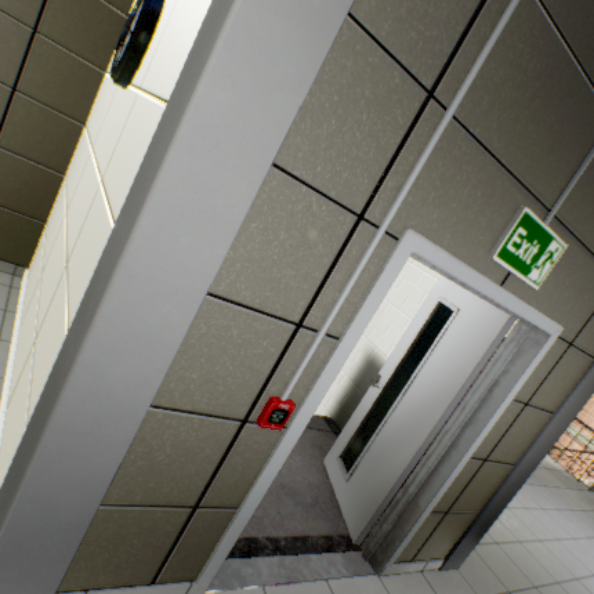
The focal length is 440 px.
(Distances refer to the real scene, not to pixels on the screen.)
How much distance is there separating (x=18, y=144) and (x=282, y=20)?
378 cm

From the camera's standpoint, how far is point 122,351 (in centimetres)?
154

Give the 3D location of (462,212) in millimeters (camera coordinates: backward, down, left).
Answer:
(-1927, -370, -735)

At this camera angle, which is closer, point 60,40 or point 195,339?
point 195,339

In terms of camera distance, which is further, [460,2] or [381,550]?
[381,550]

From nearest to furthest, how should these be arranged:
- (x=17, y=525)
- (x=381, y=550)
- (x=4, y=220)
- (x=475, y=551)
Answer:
1. (x=17, y=525)
2. (x=381, y=550)
3. (x=475, y=551)
4. (x=4, y=220)

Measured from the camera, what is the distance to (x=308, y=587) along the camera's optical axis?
105 inches

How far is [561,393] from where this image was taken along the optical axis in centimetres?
304

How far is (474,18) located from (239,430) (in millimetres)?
1833

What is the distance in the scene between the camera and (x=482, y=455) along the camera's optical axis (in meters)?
2.95

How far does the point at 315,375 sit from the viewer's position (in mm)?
1986

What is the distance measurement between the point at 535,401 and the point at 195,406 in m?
2.39

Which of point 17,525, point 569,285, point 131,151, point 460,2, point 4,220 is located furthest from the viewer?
point 4,220

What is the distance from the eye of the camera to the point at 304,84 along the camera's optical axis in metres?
1.41

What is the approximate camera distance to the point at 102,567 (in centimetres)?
196

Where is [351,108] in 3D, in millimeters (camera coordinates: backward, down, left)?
(-1534, -634, -192)

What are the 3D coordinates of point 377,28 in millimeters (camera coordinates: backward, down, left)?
(-1458, -855, -266)

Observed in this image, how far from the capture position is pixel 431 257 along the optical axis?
76.7 inches

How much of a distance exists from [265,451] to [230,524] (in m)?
0.46

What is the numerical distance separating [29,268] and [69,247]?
2.32 m

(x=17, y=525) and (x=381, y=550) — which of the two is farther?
(x=381, y=550)

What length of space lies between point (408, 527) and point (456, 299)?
173 centimetres

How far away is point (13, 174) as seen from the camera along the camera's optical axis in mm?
4275
